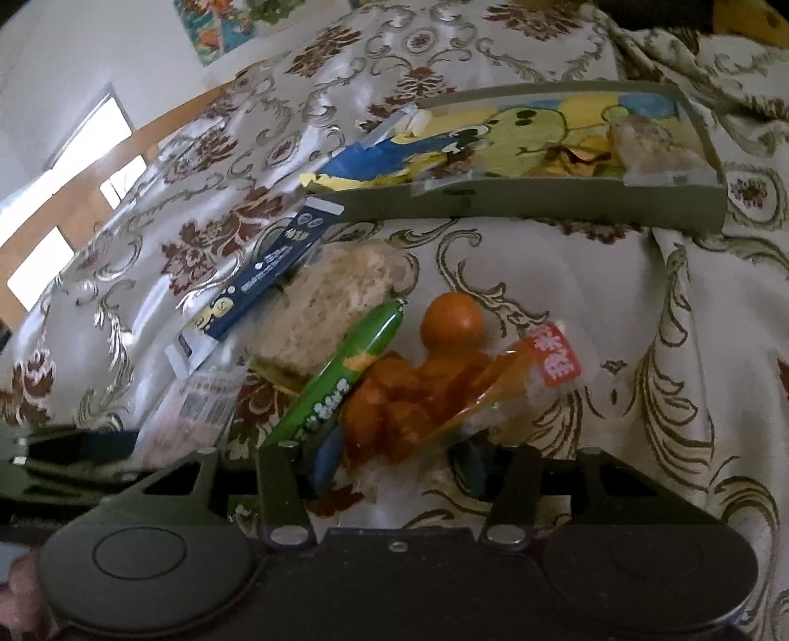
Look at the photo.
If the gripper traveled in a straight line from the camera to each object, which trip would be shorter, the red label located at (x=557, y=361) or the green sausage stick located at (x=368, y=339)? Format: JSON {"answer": "the red label"}
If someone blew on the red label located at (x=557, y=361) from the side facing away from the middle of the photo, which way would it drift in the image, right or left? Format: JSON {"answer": "left"}
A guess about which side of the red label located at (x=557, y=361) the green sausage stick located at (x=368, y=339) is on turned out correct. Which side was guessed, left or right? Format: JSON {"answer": "left"}
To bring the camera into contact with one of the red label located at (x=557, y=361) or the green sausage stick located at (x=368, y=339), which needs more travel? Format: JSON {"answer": "the green sausage stick"}
